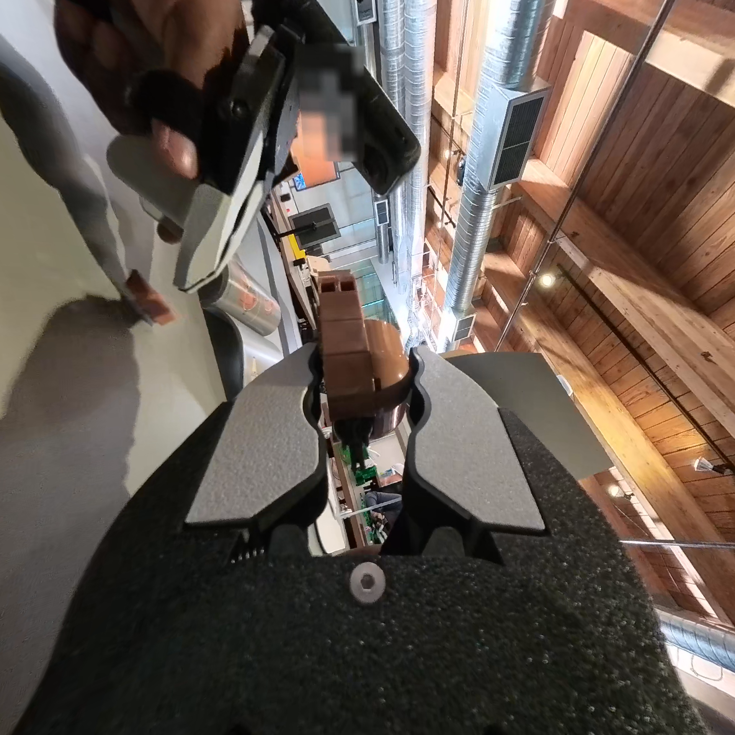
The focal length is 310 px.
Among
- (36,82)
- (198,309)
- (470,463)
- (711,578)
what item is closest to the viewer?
(470,463)

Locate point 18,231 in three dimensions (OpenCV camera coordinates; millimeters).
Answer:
(-139, -54, 123)

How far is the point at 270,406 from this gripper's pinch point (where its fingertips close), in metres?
0.063

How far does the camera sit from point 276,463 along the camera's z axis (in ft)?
0.243

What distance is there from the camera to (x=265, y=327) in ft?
1.204

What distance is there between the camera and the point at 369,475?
2.051 meters

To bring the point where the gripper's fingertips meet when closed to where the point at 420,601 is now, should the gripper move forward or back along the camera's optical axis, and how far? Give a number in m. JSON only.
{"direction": "back", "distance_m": 0.097}

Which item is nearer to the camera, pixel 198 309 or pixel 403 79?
pixel 198 309

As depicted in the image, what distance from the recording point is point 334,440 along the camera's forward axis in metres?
1.590

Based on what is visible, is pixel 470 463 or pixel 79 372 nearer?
pixel 470 463

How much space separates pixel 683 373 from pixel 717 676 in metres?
2.345

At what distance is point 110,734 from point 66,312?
0.505 feet

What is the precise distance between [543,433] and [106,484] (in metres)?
0.659

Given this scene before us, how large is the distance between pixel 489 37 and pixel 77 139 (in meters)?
3.153

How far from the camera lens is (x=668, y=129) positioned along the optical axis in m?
2.087

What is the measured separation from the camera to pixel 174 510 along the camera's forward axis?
0.064 m

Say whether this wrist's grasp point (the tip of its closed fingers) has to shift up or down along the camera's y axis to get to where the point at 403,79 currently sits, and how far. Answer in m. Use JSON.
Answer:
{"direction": "up", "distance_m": 3.985}

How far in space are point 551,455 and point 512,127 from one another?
3.136 meters

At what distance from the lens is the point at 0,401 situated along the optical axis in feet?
0.324

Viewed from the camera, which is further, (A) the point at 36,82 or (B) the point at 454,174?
(B) the point at 454,174

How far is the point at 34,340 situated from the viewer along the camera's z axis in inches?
4.56

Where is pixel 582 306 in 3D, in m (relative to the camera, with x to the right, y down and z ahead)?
(2.313, -0.653, 3.318)

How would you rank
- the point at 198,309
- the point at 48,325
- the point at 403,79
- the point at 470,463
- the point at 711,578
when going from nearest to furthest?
1. the point at 470,463
2. the point at 48,325
3. the point at 198,309
4. the point at 711,578
5. the point at 403,79

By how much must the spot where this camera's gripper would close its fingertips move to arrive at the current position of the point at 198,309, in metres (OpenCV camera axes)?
(-0.141, -0.040, 0.113)

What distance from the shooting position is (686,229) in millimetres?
2174

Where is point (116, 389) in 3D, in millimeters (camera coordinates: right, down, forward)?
(-119, 10, 147)

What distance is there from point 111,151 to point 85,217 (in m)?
0.040
